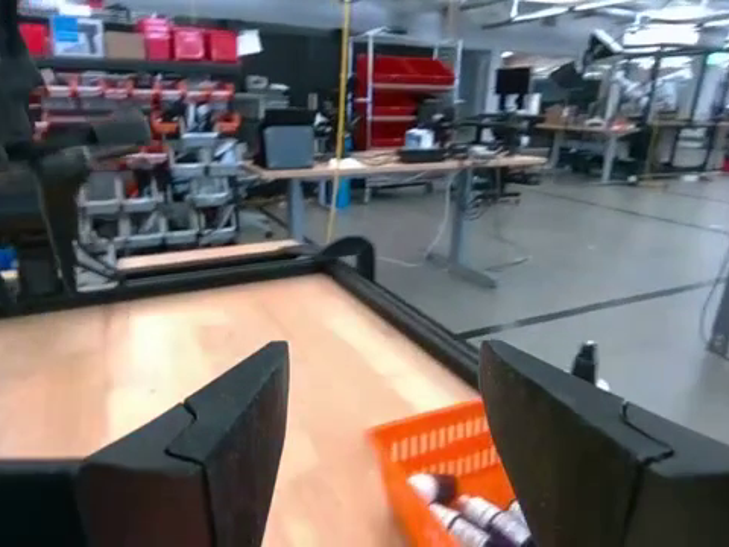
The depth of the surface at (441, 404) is 42.3 centimeters.
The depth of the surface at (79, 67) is 181.5 centimeters.
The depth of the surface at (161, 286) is 62.6 centimeters.
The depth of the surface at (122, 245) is 199.7 centimeters.
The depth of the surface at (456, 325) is 253.0 centimeters.
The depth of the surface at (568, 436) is 7.4 centimeters.
